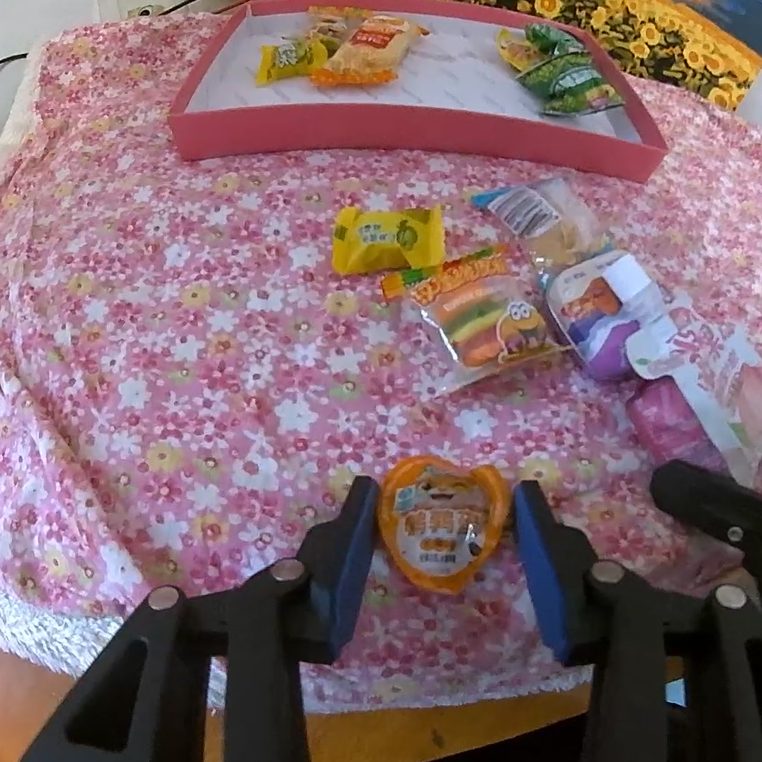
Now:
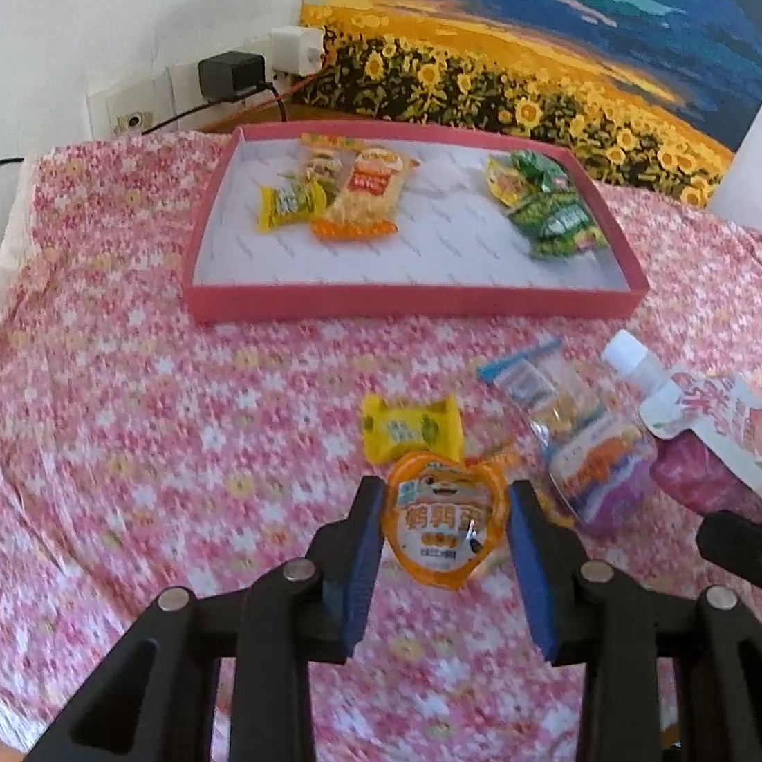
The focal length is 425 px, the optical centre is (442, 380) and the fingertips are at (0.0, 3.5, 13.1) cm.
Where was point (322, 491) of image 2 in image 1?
[280, 300]
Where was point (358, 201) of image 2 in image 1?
[359, 53]
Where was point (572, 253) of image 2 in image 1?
[583, 110]
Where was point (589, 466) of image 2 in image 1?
[593, 295]
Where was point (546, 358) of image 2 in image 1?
[549, 185]
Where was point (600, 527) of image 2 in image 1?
[606, 368]
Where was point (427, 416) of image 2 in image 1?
[405, 221]
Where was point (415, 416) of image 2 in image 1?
[391, 220]
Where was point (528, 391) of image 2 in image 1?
[526, 214]
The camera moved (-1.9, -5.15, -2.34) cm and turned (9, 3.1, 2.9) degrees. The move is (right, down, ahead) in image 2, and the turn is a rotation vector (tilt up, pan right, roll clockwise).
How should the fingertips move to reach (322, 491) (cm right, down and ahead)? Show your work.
Same point in image 1: (280, 300)
Lens distortion: too large to triangulate
Estimated depth: about 17.4 cm
Right of the camera: about -5.2 cm
Down from the camera: about 4.8 cm
From the fingertips = (right, down, depth) - fingertips = (-5.2, 4.8, 17.4) - (0.0, 3.5, 13.1) = (-5.2, 1.3, 4.3) cm
Between the fingers? no
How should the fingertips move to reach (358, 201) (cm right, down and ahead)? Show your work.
Same point in image 1: (359, 53)
Lens distortion: too large to triangulate
Estimated depth: about 25.0 cm
Right of the camera: about -5.4 cm
Down from the camera: about -11.4 cm
From the fingertips = (right, down, depth) - fingertips = (-5.4, -11.4, 25.0) - (0.0, 3.5, 13.1) = (-5.4, -14.9, 11.9) cm
Between the fingers? no
